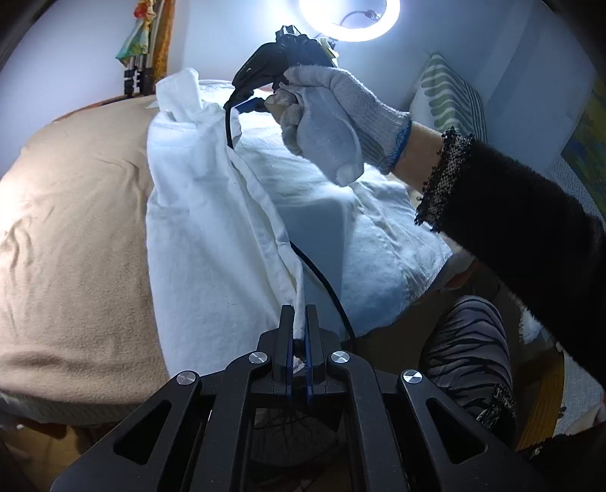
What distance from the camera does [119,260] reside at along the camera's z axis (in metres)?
0.156

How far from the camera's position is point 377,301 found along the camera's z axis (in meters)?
0.190

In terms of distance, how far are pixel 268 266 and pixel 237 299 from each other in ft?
0.101

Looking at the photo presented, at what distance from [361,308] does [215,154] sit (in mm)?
210

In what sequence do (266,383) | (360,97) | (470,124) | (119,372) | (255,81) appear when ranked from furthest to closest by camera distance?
(470,124) > (255,81) > (360,97) > (119,372) > (266,383)

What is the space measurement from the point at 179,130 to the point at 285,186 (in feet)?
0.560

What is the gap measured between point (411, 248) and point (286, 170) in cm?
17.4

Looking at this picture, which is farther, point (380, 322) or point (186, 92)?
point (186, 92)

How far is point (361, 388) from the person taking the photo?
0.195 ft

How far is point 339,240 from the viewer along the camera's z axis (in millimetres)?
213

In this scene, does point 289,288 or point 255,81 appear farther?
point 255,81

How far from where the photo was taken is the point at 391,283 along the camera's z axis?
20.4 cm

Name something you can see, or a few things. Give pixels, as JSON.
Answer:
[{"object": "tan blanket", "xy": [68, 235]}]

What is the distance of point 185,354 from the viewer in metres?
0.126

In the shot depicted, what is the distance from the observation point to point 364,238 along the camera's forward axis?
0.229 m

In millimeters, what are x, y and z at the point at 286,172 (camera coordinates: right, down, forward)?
(-15, -92, 264)

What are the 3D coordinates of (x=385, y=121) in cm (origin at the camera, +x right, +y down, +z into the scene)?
(6.8, -10.2, 15.4)

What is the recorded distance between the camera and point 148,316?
140mm
